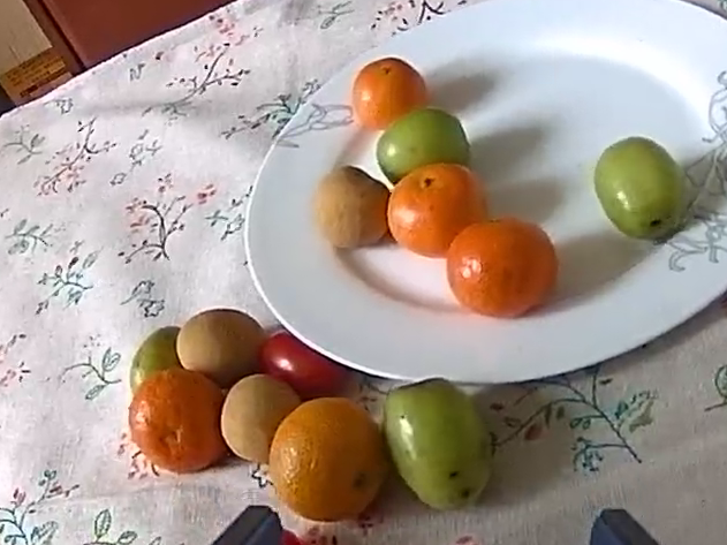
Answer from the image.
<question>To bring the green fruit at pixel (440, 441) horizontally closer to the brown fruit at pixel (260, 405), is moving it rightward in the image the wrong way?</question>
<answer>yes</answer>
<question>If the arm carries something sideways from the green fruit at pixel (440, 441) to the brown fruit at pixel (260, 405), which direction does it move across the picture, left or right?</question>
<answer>left</answer>
